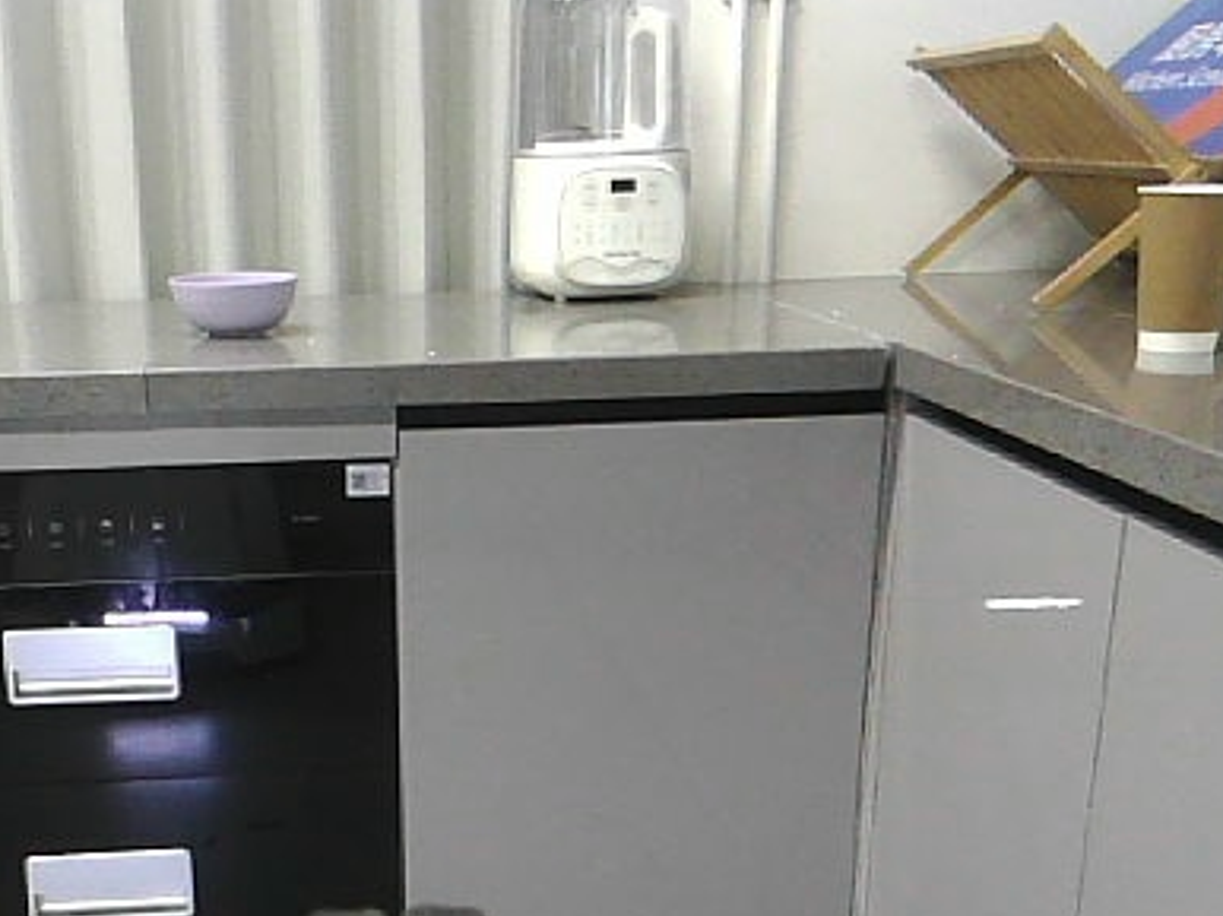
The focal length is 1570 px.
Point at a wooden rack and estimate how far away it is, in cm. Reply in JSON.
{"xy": [1066, 109], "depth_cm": 165.6}
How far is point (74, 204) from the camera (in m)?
2.04
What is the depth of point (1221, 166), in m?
1.54
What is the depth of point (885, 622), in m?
1.53
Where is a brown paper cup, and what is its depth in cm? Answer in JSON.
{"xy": [1189, 264], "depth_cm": 131.2}
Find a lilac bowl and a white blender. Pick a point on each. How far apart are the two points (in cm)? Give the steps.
Lilac bowl: pixel (236, 302), depth ≈ 159.3 cm
White blender: pixel (603, 141), depth ≈ 184.2 cm
Offset across the image ≈ 47.1 cm
Depth offset = 184.2 - 159.3 = 24.9 cm
Distance = √(offset across the image² + depth offset²) = √(47.1² + 24.9²) = 53.3 cm
